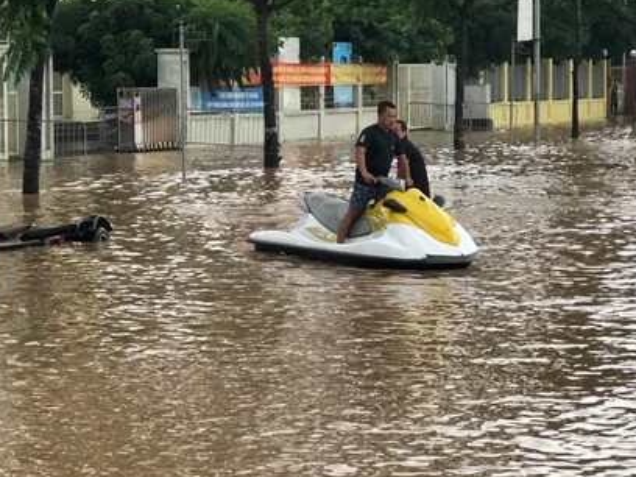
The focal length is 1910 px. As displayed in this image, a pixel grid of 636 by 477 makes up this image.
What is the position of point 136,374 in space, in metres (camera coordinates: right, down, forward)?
(-1.21, 0.91, 12.72)

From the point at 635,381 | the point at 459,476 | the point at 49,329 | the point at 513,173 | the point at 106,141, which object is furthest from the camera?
the point at 106,141

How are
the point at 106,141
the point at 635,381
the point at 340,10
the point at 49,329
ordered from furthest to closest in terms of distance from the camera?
1. the point at 340,10
2. the point at 106,141
3. the point at 49,329
4. the point at 635,381

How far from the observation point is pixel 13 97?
47.4 metres

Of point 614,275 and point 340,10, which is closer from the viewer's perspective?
point 614,275

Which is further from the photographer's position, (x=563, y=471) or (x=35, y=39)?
(x=35, y=39)

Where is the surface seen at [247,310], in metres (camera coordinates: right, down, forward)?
(-0.60, 0.62, 16.19)

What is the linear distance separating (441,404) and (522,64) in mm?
66537

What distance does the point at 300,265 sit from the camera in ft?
65.0

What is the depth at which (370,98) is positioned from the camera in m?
65.4

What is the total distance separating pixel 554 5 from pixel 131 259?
182ft

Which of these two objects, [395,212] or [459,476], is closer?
[459,476]

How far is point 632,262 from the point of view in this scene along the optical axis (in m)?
20.2

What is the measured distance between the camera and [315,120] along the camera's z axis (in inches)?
2332

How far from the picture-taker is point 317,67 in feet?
193

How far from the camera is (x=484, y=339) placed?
567 inches

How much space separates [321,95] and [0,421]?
49.2m

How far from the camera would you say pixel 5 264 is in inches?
798

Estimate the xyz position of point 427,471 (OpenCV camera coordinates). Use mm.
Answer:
(551, 1169, 9563)

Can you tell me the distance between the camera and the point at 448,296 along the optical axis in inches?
674

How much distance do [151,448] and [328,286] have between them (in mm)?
7808

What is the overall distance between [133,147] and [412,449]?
40.9 meters

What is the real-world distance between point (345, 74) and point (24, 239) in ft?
134
